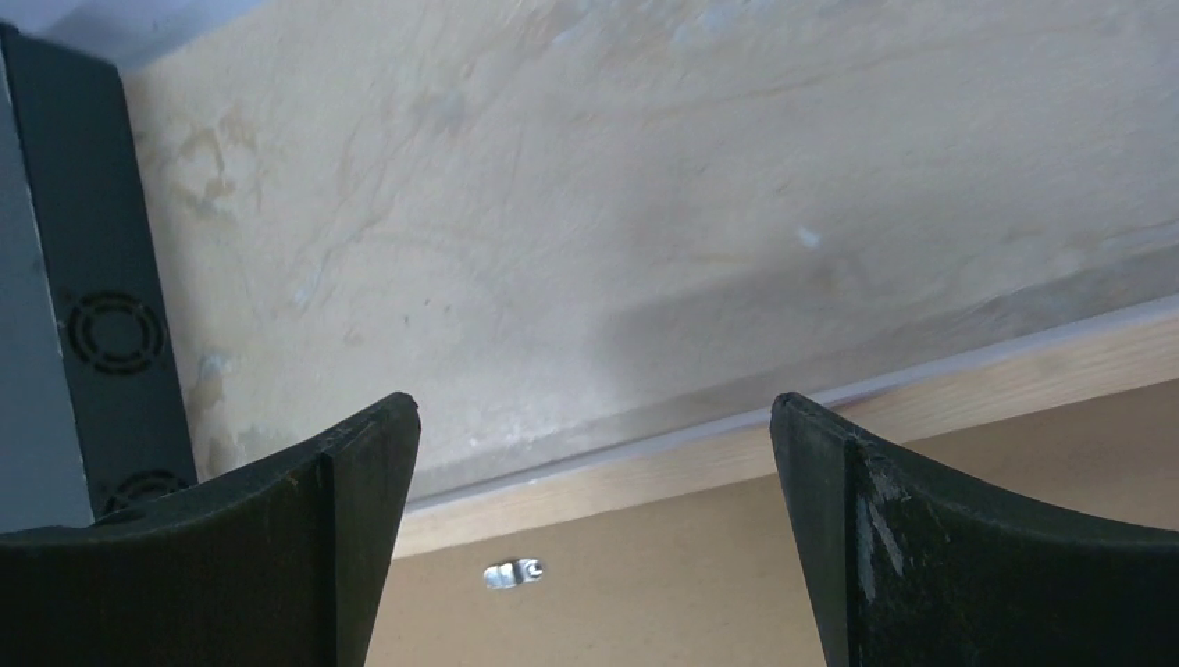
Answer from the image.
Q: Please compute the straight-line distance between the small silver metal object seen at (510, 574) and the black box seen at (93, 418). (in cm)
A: 18.4 centimeters.
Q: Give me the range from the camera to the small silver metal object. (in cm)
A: 21.9 centimeters.
